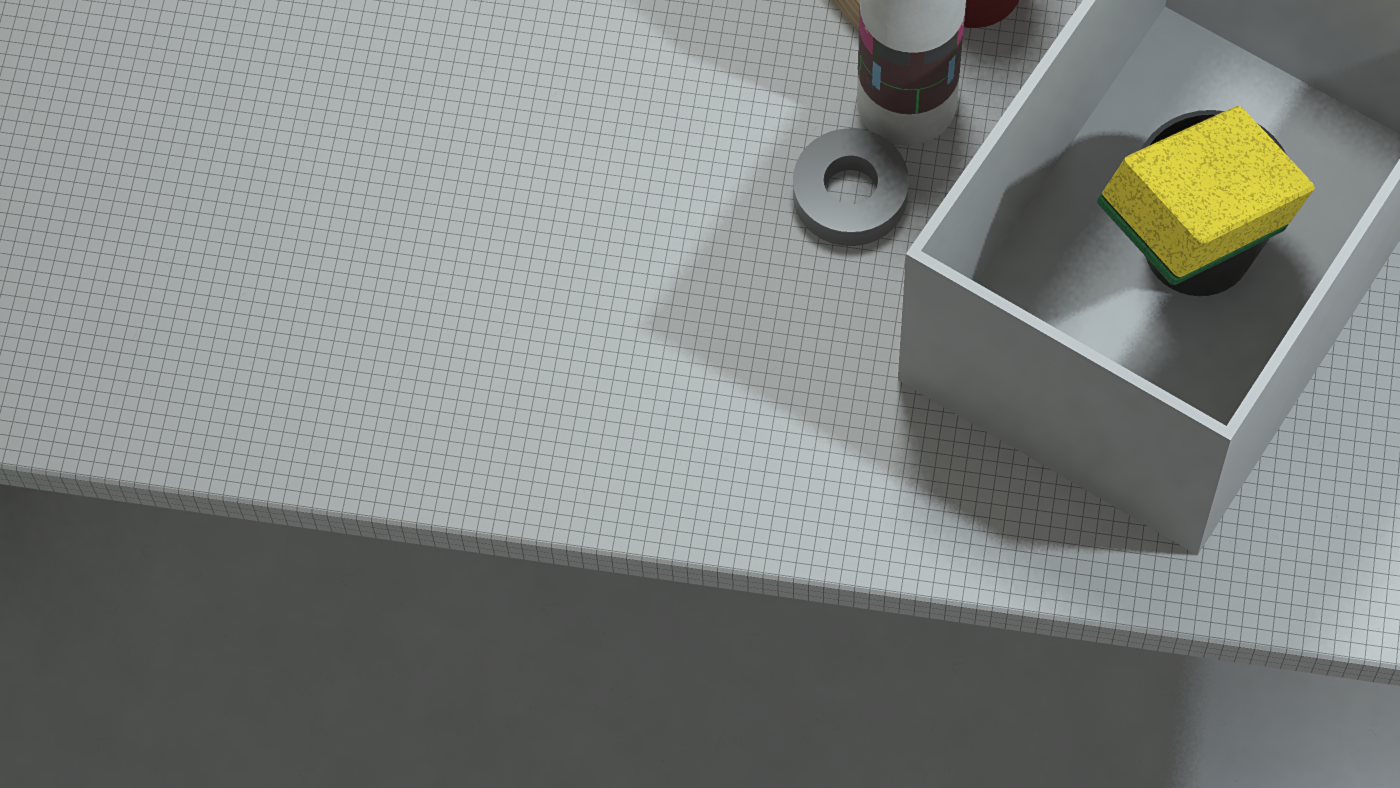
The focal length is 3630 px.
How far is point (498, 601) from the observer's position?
8.872ft

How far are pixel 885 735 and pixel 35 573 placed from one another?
0.648 metres

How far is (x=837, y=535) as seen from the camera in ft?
6.775

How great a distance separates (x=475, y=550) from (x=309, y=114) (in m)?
0.292

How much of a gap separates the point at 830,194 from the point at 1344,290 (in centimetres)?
32.0

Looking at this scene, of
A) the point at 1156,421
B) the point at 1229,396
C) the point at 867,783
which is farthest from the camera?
the point at 867,783

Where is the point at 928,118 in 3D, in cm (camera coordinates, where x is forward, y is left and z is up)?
(213.5, -13.4, 16.2)

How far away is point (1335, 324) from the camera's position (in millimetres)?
2058

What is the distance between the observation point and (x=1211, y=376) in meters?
2.095

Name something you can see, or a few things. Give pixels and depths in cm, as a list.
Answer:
- sponge (1205, 194): 197.1 cm

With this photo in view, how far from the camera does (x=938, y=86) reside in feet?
6.900

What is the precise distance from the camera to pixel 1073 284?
6.955ft

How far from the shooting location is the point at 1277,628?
2036mm

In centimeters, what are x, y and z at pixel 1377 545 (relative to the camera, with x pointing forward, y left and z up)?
(205.5, -38.3, -8.6)

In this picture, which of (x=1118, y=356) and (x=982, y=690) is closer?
(x=1118, y=356)

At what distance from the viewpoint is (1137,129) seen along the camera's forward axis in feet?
7.083

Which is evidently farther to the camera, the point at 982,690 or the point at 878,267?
the point at 982,690

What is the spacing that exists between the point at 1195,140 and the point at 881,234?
8.68 inches
